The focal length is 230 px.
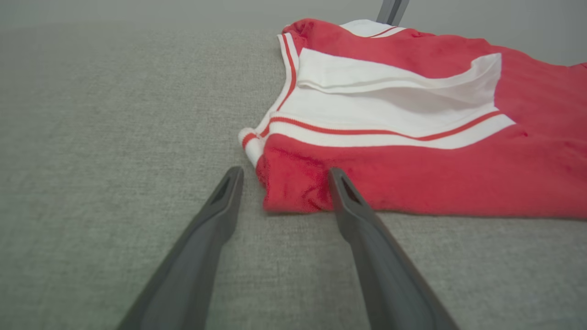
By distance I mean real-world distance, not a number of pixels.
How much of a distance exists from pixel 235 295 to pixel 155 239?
0.133ft

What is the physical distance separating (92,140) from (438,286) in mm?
185

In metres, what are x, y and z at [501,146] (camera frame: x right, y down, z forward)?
(0.125, -0.006, 0.131)

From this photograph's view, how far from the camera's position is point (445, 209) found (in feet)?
0.361

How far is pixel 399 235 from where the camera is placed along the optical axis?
0.338 ft

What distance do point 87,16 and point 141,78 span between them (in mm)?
548

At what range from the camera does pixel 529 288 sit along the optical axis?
0.093m

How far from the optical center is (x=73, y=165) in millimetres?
109

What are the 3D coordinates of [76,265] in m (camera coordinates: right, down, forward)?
(-0.084, 0.042, 0.082)

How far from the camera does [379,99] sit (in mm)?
147

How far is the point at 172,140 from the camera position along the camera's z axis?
12.6 cm

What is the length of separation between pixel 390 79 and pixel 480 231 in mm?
101

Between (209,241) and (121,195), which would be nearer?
(209,241)

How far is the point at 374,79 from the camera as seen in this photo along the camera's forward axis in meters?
0.147

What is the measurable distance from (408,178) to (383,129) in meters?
0.031

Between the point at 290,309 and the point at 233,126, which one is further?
the point at 233,126

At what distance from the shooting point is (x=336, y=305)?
0.273 feet

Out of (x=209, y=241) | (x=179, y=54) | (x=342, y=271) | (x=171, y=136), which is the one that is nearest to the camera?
(x=209, y=241)

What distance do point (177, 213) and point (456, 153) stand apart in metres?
0.148

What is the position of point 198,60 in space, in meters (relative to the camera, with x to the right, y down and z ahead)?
(-0.080, -0.082, 0.189)

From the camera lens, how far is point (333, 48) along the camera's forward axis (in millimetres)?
198

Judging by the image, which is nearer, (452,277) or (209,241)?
(209,241)

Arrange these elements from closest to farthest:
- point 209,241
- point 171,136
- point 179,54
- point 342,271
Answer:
1. point 209,241
2. point 342,271
3. point 171,136
4. point 179,54
